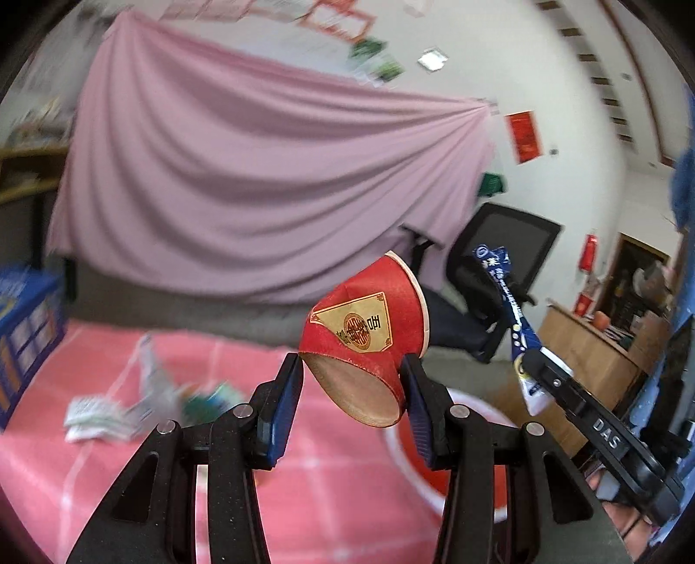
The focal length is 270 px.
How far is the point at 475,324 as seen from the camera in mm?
869

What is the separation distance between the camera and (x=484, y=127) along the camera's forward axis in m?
1.02

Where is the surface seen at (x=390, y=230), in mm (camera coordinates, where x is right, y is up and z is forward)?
(175, 265, 1090)

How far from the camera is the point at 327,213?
3.317 ft

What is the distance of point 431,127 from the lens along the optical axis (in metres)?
0.98

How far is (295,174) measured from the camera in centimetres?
89.0

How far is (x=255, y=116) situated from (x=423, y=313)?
972 millimetres

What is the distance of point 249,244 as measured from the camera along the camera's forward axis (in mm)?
938

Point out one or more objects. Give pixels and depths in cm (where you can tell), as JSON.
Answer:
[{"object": "leftover scraps", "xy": [131, 411]}, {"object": "pink checked tablecloth", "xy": [330, 482], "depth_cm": 20.7}, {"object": "crushed red paper cup", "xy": [367, 330], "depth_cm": 11.8}, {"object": "blue box", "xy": [26, 330]}]

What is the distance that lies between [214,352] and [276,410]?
0.30 m

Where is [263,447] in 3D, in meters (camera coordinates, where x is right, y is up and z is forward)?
(-0.025, -0.046, 0.067)

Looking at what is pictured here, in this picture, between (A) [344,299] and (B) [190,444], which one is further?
(A) [344,299]

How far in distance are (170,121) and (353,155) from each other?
28.22 inches

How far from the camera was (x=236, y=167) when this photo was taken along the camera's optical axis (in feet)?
2.64

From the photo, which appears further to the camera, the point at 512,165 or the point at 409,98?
the point at 512,165

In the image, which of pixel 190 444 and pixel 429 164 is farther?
pixel 429 164

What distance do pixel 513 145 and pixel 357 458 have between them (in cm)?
169.1

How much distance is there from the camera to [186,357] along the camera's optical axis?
0.30 metres
